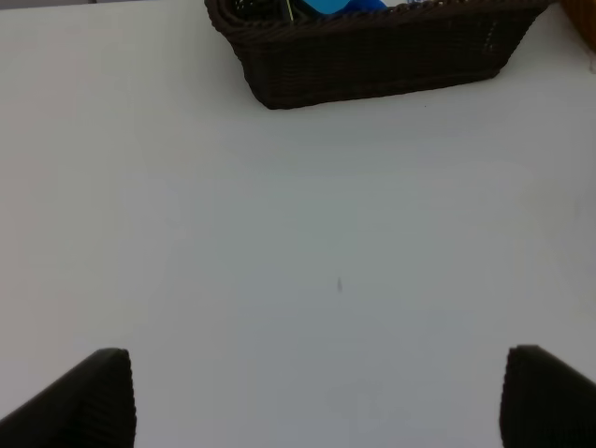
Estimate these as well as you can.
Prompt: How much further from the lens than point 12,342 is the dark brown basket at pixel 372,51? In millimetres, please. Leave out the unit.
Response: 77

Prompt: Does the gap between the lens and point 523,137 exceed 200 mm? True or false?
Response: True

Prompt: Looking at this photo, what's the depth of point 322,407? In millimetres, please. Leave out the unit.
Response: 373

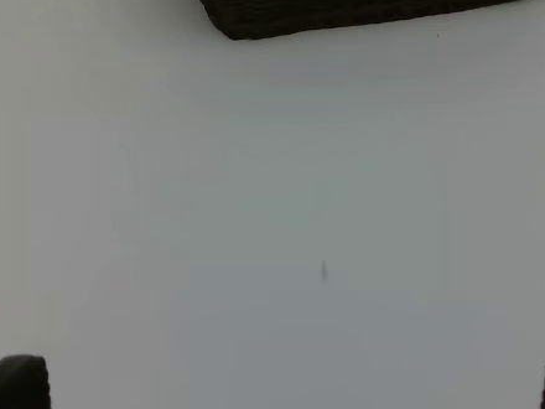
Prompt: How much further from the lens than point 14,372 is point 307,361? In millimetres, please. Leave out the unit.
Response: 286

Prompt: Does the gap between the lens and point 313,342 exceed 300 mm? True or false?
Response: True

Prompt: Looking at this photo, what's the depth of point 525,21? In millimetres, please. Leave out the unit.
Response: 547

